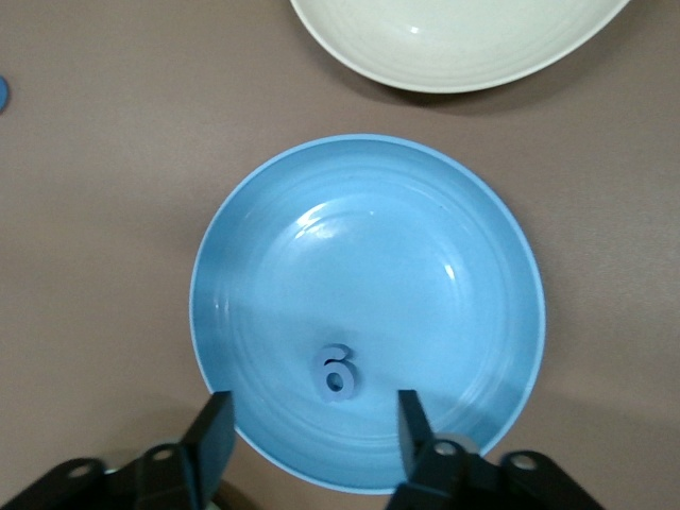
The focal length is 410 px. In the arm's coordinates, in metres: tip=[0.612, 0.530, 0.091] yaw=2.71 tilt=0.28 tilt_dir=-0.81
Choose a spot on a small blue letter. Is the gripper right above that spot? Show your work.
Small blue letter: pixel (335, 373)
Where the gripper would land: (364, 349)
Gap right in the image ≈ -0.019 m
Gap up in the image ≈ -0.015 m
Image right, in the arm's axes = (cos(yaw), sin(yaw)) = (cos(2.71), sin(2.71)) = (-0.908, 0.418)
Image up, in the arm's axes = (-sin(yaw), cos(yaw)) = (-0.418, -0.908)
Move = gap right × image right + gap up × image up = -0.019 × (-0.908, 0.418) + (-0.015) × (-0.418, -0.908) = (0.024, 0.006) m
Target = tip + move = (0.612, 0.530) + (0.024, 0.006) = (0.636, 0.536) m
Length of the move = √(0.024² + 0.006²) = 0.025 m
Lined up (within 0.02 m)? 0.025 ≥ 0.02, so no
